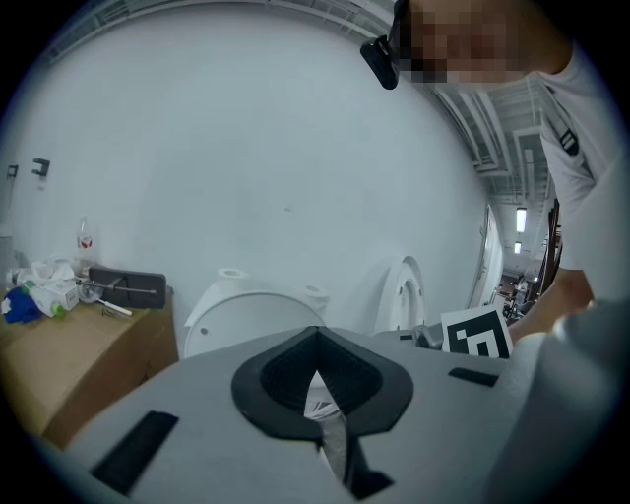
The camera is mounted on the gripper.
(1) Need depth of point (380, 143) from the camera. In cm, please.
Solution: Around 66.7 centimetres.
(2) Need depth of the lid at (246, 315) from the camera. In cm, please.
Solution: Around 27.6 centimetres.
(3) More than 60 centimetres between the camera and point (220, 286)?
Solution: No.
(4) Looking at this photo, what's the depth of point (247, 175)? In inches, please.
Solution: Around 19.3 inches.
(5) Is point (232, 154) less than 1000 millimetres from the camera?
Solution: Yes.
